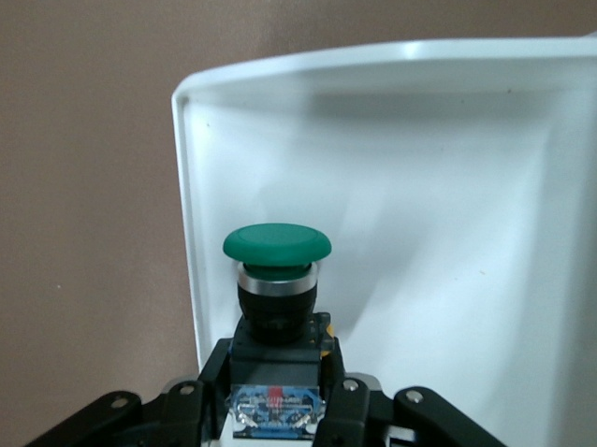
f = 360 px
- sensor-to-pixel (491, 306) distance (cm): 21.0
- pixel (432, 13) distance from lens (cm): 20.6
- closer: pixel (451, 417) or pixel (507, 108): pixel (451, 417)
